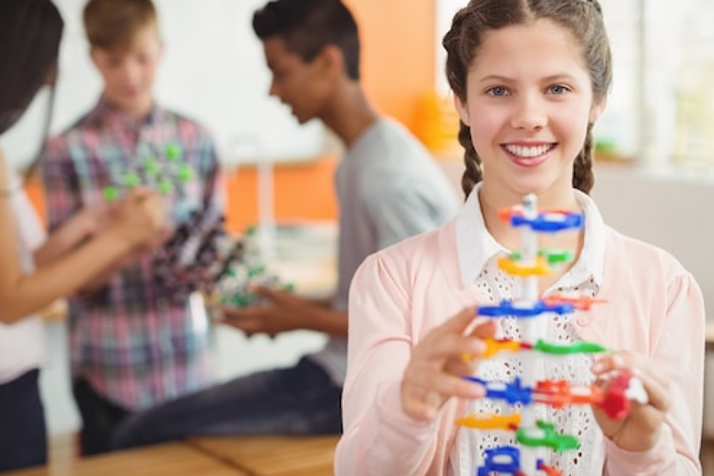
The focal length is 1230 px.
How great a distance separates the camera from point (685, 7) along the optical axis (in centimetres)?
569

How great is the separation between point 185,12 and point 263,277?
3.36 m

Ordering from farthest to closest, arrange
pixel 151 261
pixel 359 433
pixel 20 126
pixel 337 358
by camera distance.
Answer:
pixel 20 126 → pixel 151 261 → pixel 337 358 → pixel 359 433

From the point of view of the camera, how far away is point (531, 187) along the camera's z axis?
4.89 ft

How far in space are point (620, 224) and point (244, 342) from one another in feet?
6.22

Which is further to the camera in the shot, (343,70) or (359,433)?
(343,70)

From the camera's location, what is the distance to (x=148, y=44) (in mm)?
3308

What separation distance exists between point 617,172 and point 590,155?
4125mm

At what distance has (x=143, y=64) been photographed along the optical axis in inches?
130

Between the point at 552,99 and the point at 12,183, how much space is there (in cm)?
144

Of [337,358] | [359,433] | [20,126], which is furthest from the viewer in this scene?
[20,126]

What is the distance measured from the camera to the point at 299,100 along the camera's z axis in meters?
2.86

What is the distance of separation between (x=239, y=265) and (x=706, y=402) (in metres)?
3.06

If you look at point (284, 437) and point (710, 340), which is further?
point (710, 340)

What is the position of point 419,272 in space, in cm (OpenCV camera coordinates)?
(8, 4, 158)

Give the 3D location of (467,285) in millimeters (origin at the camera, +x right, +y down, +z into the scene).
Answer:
(140, 60, 1551)

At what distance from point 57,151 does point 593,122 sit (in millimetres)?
2080

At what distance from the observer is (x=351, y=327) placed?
158 centimetres

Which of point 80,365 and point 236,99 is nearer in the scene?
point 80,365

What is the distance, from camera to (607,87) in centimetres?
159

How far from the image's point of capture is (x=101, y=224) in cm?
299

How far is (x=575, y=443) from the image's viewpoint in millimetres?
1223

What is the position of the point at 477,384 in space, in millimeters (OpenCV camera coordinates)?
(122, 148, 1244)
